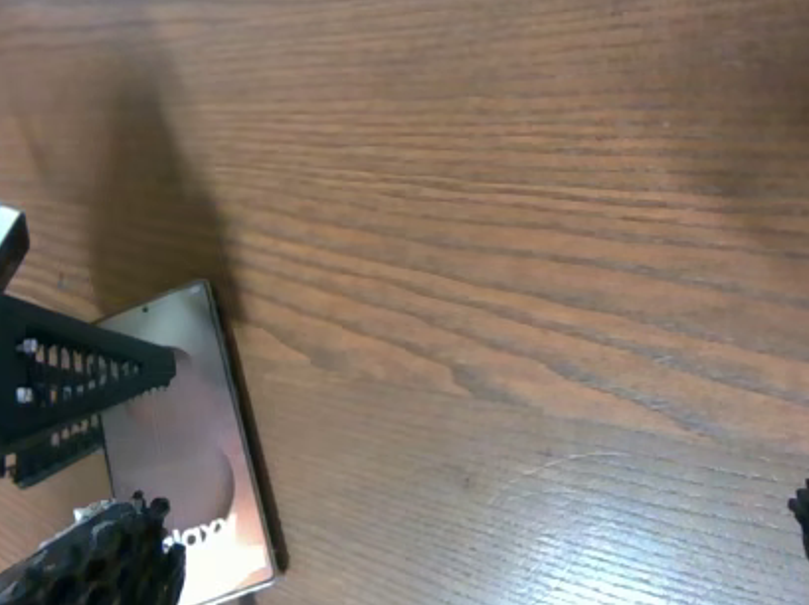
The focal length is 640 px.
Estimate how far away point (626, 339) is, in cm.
24.6
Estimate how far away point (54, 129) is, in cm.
45.3
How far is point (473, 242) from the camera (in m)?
0.282
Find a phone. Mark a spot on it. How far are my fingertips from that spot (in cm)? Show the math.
Where the fingertips would meet: pixel (461, 537), depth ≈ 9.5 cm
Phone: pixel (180, 449), depth ≈ 33.5 cm
Ahead = object depth − fingertip depth = 33.5 − 9.5 = 24.0 cm
Right of the fingertips ≈ -14.8 cm
Down from the fingertips ≈ 4.3 cm
Total distance = √(ahead² + right² + down²) = √(24.0² + (-14.8)² + 4.3²) = 28.5 cm
